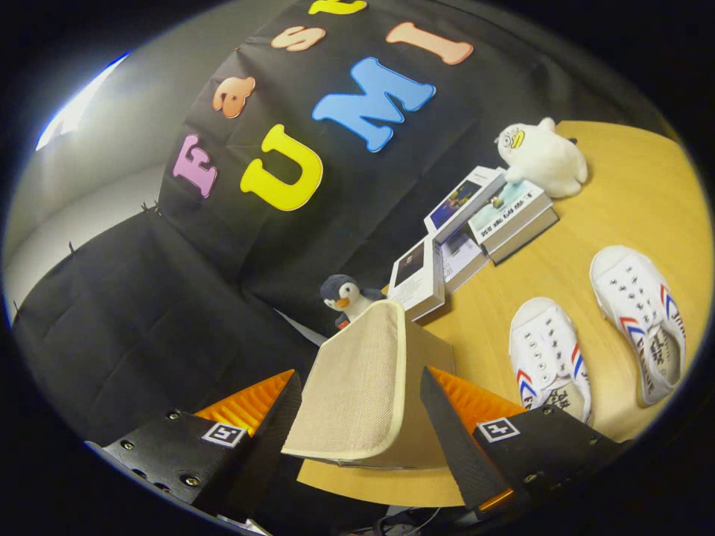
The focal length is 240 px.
Distance of the penguin toy seen at (345, 298) from the lens? Round it. Depth: 0.62 metres.
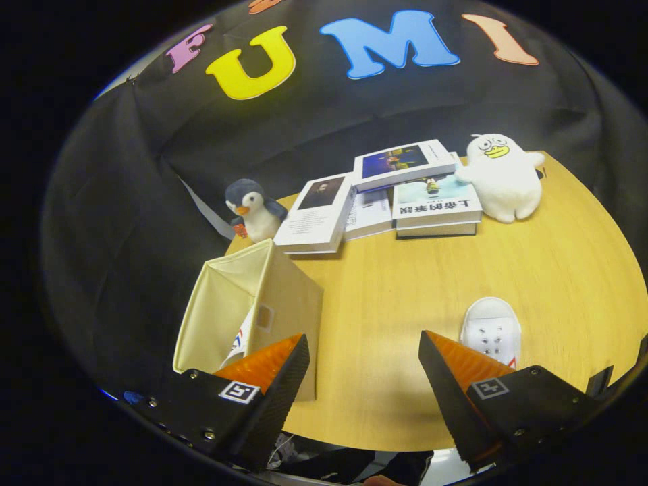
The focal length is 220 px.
Distance of the penguin plush seen at (252, 209) from the lens? Round it. Depth: 0.54 metres.
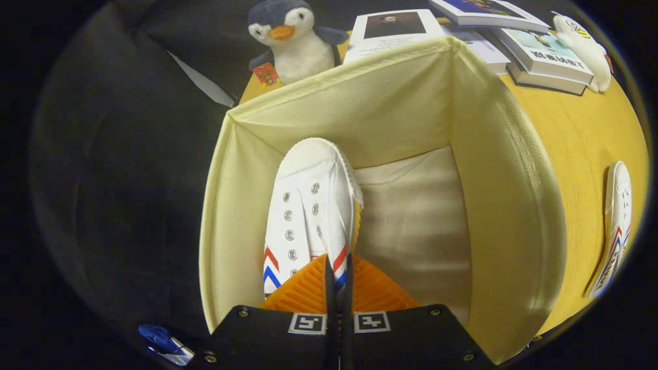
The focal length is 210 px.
Distance of the open fabric storage box seen at (502, 192) from the lens? Round it. Depth: 0.10 metres.
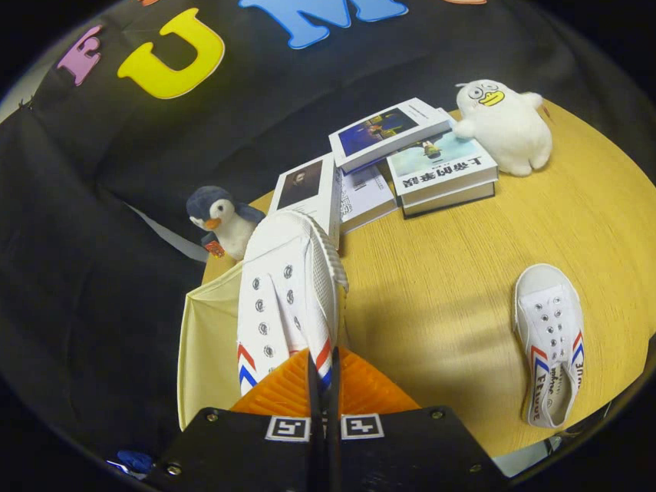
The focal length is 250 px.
Distance of the surface at (374, 87) from the lens? Round it. Depth: 0.55 metres.
